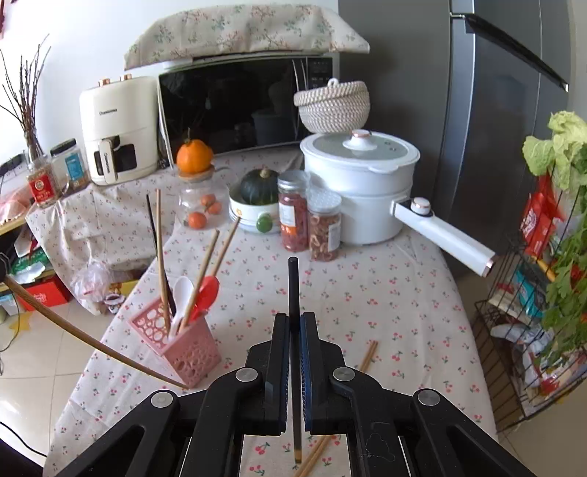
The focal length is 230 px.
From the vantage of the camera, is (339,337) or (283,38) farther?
(283,38)

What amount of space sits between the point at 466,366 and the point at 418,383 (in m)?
0.084

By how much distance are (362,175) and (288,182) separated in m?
0.128

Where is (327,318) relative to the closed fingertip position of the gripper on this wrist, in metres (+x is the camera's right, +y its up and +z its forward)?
(0.049, -0.074, 0.278)

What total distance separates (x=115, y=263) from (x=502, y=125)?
1.183 m

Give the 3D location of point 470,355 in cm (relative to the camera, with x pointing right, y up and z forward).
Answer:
(26.5, -16.4, 31.8)

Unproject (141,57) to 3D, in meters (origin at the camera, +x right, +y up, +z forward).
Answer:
(-0.331, 0.410, 0.404)

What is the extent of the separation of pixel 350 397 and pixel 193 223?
1.939 ft

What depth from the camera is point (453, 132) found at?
52.9 centimetres

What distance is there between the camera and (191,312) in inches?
10.88

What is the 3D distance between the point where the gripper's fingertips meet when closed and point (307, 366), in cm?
4.7

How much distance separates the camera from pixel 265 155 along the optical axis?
75.8cm

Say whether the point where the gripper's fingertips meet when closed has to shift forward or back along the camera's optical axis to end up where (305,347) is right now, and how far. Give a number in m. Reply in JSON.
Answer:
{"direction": "back", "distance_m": 0.037}

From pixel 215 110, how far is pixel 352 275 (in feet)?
1.680

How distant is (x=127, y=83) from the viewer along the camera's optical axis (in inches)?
20.21

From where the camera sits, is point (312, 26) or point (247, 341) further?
point (312, 26)

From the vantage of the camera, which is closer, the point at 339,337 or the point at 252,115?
the point at 339,337

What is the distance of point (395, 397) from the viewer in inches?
2.72

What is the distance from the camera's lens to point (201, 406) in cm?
6.1

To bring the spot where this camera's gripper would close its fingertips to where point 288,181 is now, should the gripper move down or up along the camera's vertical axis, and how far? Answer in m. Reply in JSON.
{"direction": "up", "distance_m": 0.149}

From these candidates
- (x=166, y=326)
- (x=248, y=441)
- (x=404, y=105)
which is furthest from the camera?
(x=404, y=105)

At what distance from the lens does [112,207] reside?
25.31 inches

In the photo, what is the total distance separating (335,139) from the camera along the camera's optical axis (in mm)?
536

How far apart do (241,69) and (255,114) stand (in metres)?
0.132

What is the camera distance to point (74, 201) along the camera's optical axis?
1.910ft

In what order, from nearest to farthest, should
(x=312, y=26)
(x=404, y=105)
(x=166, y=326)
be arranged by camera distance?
(x=166, y=326) → (x=312, y=26) → (x=404, y=105)

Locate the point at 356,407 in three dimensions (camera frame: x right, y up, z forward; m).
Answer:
(0.017, -0.043, 0.062)
